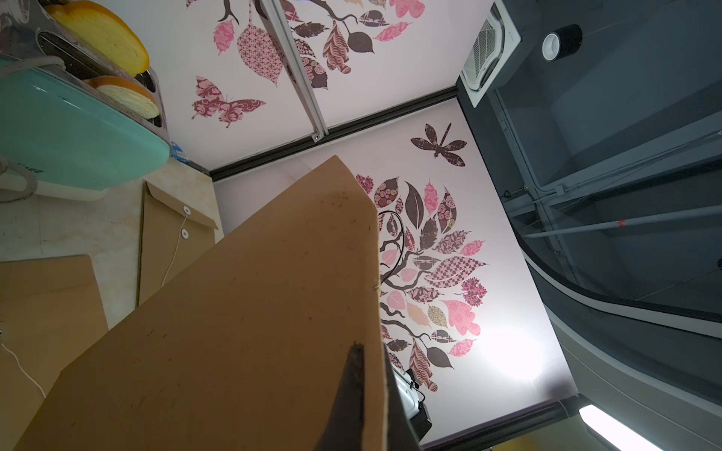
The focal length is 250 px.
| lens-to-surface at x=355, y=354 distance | 0.086 m |
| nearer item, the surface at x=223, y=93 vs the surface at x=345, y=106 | the surface at x=223, y=93 |
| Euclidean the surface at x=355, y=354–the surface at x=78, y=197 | 0.570 m |
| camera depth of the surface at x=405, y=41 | 0.658 m |
